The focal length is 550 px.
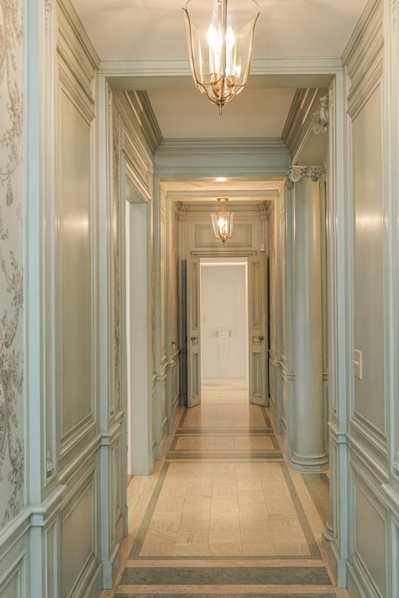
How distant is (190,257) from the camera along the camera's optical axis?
8258 millimetres

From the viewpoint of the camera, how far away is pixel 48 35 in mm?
2100

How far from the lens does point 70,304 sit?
2.43m

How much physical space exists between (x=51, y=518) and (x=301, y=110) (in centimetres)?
334

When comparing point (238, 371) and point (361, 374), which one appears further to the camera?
point (238, 371)

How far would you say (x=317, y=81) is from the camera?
316 cm

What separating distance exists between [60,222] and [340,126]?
167cm

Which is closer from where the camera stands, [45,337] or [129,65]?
[45,337]

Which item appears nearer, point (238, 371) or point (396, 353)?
point (396, 353)

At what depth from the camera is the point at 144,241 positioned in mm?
4955

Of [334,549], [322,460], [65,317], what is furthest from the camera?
[322,460]

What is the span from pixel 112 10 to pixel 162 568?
298cm

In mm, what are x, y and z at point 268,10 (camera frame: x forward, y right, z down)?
(2580, 322, -1344)

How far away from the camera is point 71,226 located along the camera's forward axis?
2447 millimetres

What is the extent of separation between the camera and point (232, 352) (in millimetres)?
11759

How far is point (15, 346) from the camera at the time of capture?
72.0 inches

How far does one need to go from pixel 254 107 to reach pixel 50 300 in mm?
2890

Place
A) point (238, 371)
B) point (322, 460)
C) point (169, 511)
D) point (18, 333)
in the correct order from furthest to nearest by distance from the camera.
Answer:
point (238, 371)
point (322, 460)
point (169, 511)
point (18, 333)

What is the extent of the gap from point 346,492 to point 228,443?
10.5 ft

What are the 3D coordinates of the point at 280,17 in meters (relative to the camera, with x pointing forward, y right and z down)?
(2.64, 0.39, -1.34)

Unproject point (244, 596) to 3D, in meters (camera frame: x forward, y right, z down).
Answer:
(2.86, 0.24, 1.57)

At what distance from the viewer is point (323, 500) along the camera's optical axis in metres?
4.21

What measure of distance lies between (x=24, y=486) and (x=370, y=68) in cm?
225
